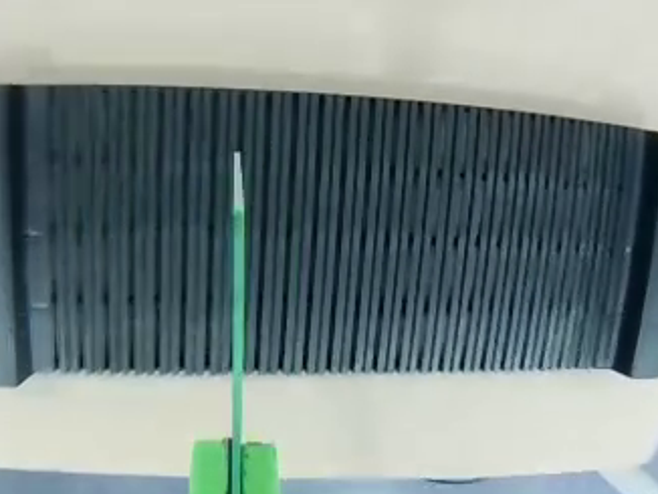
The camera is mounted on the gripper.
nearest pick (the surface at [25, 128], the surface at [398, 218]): The surface at [25, 128]
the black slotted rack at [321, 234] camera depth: 0.445 m
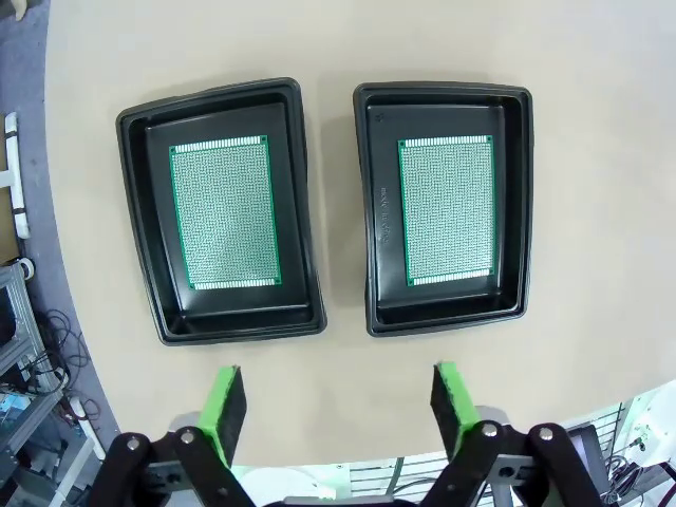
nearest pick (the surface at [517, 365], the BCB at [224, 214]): The BCB at [224, 214]
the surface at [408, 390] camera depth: 0.350 m
